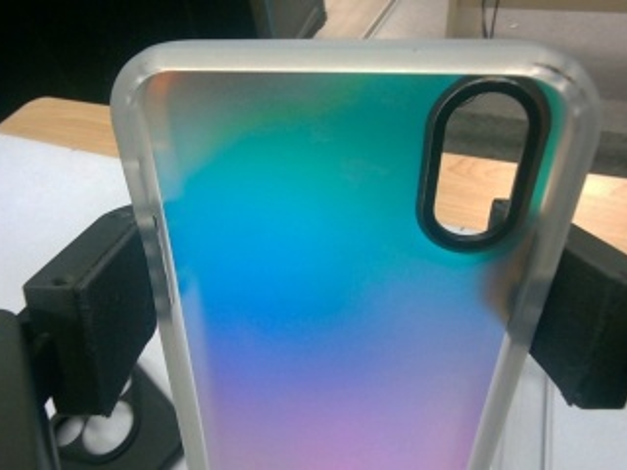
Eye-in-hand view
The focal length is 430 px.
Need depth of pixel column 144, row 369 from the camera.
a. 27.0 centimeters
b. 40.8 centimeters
a
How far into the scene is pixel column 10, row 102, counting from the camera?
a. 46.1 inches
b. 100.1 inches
a
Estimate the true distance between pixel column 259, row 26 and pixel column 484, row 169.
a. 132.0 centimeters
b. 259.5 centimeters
a
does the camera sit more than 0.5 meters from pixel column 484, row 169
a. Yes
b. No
b
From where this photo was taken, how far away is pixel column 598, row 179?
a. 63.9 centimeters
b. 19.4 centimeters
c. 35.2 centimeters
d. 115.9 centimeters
c
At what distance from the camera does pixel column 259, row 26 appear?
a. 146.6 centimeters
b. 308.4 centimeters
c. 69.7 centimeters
a
